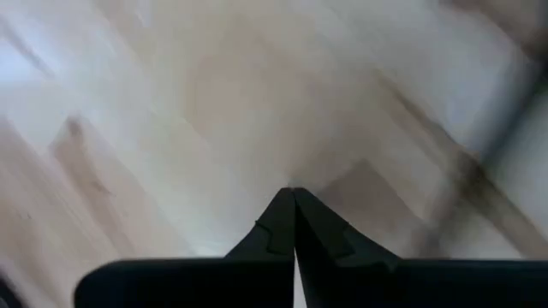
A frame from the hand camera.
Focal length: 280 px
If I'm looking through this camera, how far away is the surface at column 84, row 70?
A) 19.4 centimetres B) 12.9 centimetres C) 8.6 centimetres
B
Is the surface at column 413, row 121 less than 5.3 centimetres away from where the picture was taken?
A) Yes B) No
B
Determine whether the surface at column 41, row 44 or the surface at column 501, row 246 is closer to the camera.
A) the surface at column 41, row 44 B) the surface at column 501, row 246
B
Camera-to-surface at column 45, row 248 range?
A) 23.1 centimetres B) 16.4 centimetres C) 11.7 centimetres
B
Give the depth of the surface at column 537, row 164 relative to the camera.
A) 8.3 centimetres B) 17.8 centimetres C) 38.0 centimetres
A
